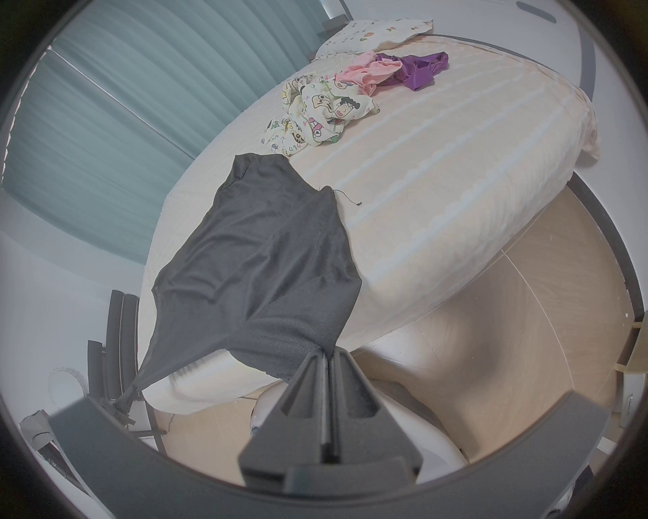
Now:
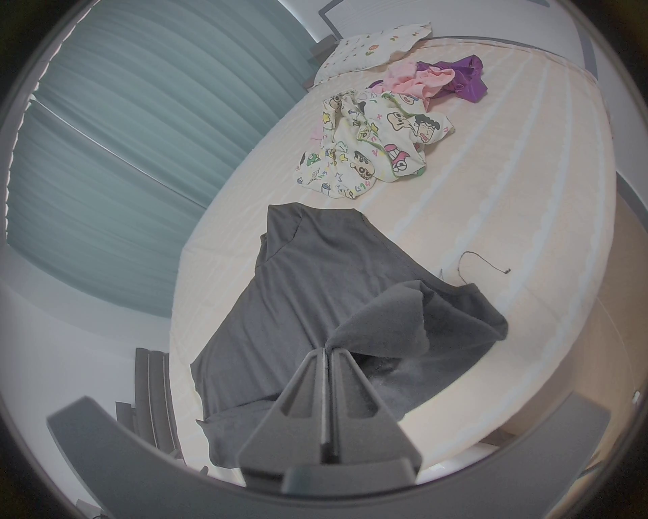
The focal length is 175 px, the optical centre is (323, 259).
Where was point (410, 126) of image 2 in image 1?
[327, 105]
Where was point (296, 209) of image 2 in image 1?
[249, 156]
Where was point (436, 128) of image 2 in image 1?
[356, 107]
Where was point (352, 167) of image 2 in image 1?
[291, 133]
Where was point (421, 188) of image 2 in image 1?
[331, 150]
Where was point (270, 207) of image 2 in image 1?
[236, 156]
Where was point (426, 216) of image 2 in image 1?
[324, 168]
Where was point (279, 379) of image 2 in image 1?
[210, 274]
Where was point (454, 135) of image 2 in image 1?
[377, 114]
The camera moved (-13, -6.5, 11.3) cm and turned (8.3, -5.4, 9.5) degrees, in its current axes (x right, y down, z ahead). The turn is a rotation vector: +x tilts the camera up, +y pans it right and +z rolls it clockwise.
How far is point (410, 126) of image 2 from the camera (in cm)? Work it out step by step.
Same point in image 1: (327, 105)
Lens distortion: too large to triangulate
Depth ≈ 18.9 cm
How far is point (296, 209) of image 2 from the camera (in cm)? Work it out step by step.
Same point in image 1: (249, 156)
Lens distortion: too large to triangulate
Depth ≈ 32.9 cm
